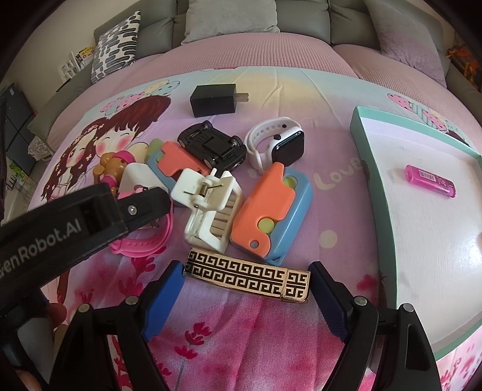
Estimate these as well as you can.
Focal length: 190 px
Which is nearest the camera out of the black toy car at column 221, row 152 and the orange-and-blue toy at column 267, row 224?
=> The orange-and-blue toy
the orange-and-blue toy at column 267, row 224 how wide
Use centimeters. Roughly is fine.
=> ~4cm
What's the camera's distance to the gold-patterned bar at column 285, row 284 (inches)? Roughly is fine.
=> ~4in
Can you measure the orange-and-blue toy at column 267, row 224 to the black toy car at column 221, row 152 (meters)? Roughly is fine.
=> ~0.07m
